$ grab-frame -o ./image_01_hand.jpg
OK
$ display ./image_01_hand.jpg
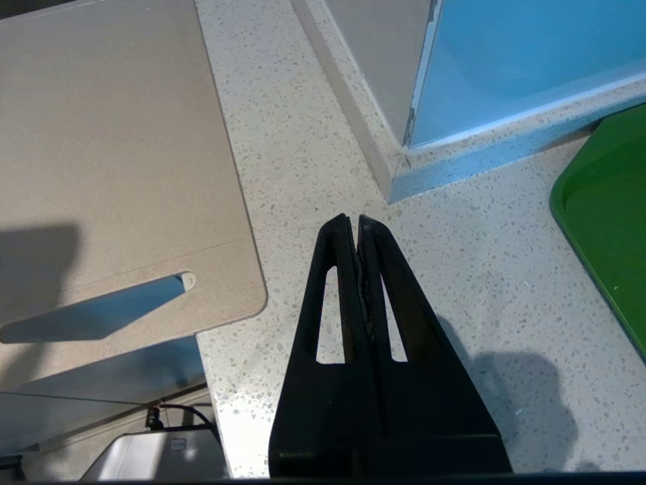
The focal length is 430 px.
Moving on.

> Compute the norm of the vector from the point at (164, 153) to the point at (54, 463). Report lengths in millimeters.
1038
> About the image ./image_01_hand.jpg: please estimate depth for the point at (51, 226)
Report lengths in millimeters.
346
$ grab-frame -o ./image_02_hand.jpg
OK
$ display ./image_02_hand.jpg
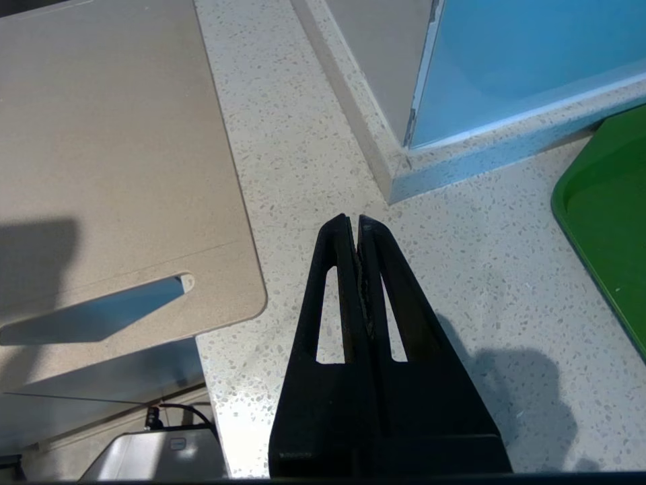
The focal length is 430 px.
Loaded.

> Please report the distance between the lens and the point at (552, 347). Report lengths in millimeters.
285
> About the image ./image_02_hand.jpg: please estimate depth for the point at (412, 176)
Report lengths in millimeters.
309
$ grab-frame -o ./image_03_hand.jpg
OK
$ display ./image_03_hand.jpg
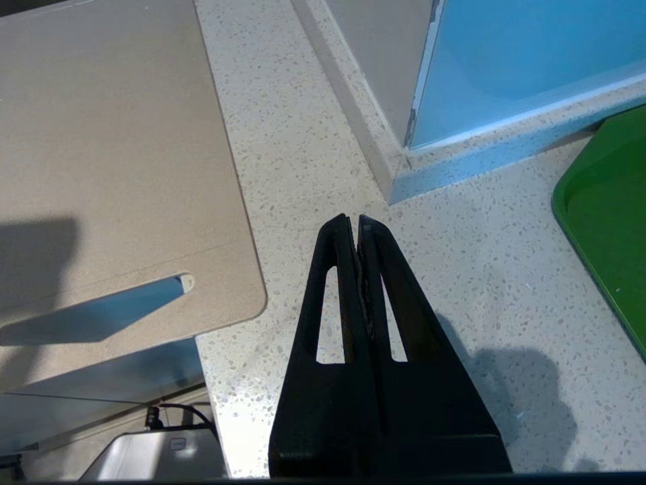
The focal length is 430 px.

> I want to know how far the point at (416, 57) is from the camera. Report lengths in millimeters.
234
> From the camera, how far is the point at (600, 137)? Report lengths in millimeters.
319
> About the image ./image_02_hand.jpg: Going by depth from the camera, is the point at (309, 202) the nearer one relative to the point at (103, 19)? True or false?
True.
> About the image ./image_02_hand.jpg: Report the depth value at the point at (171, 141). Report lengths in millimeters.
373
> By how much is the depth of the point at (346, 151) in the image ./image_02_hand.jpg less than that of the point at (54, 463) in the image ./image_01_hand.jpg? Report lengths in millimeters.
666
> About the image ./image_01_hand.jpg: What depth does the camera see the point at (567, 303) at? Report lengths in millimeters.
297
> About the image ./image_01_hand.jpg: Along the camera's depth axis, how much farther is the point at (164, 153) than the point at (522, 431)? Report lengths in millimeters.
104
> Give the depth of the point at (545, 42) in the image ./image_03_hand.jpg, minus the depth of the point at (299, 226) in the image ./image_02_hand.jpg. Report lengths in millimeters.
-85
